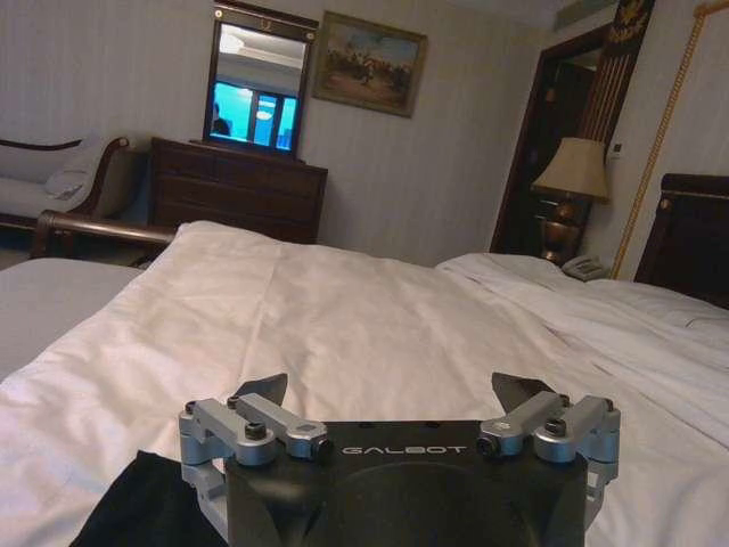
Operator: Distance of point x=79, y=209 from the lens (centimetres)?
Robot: Somewhere near 269.1 centimetres.
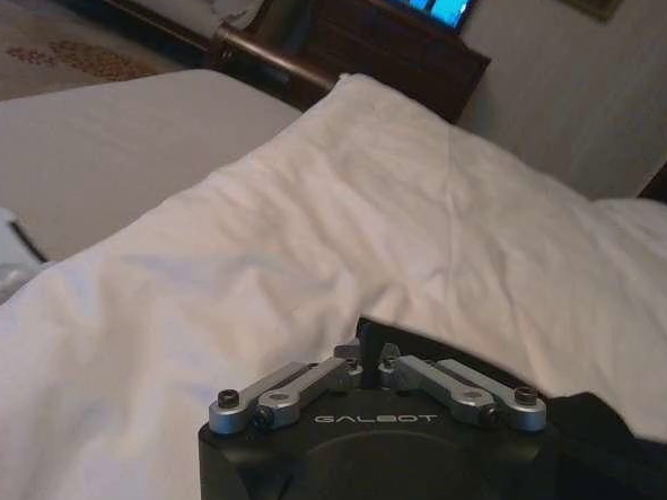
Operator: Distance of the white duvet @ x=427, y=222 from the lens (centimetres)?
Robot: Somewhere near 58.2 centimetres.
